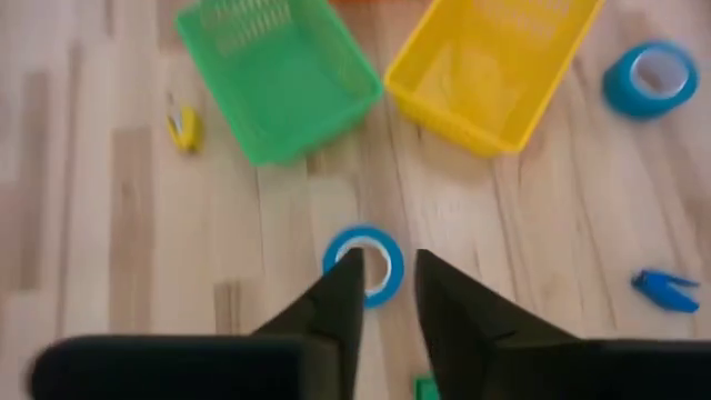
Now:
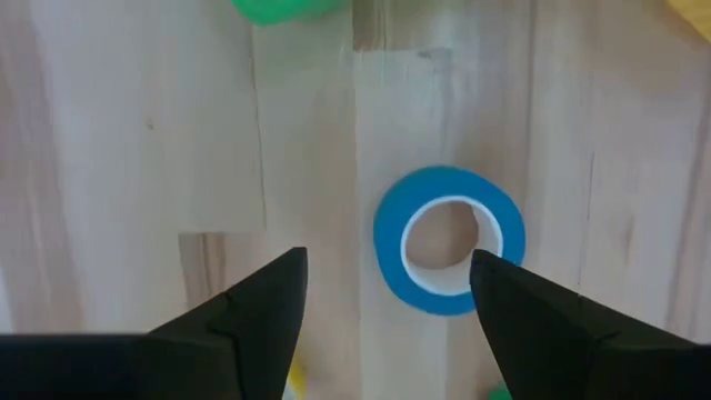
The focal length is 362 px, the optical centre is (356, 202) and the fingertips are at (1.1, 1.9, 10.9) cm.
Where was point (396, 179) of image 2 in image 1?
[335, 233]
